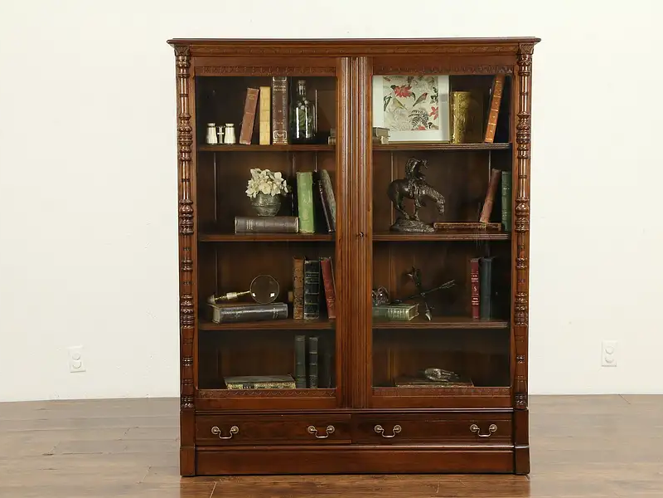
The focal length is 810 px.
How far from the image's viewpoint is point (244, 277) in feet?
10.0

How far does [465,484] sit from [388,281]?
79cm

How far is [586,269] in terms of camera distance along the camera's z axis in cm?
403

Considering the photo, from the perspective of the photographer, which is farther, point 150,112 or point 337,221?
point 150,112

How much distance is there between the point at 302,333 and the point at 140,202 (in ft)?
4.46

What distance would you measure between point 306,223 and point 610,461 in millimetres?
1495

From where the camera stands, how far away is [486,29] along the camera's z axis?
3.92 meters

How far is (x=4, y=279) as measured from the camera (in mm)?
4003

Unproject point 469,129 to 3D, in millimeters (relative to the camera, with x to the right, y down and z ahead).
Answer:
(514, -446, 2994)

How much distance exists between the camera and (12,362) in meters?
4.04

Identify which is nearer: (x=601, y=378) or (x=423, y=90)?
(x=423, y=90)

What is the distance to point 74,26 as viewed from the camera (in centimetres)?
391

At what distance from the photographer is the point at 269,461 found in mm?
3034

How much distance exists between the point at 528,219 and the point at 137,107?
202 centimetres

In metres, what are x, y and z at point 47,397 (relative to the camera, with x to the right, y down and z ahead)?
(-1.42, 0.74, 4.05)

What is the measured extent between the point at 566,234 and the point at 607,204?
25 centimetres

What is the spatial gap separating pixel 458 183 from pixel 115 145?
181 cm

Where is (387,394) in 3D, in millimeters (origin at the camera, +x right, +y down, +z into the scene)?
(211, 549, 3037)

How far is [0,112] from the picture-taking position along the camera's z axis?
3915mm

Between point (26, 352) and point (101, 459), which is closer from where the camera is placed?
point (101, 459)

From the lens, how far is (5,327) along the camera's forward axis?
13.2 ft
